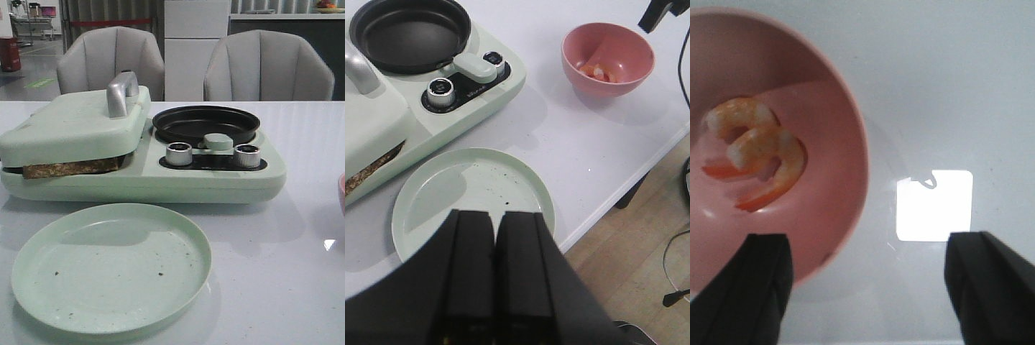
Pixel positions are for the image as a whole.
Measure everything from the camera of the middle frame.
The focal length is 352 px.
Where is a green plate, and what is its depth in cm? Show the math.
Pixel: (475, 180)
Opposite edges: (392, 213), (541, 181)
Size in pixels = √((541 - 392)² + (213 - 181)²) = 152 px
Real size ≈ 18.1 cm
Distance from the camera = focal length · real size / size in pixels = 352 · 18.1 / 152 = 41.9 cm
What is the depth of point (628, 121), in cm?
52.2
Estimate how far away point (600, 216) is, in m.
0.435
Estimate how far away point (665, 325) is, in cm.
111.7
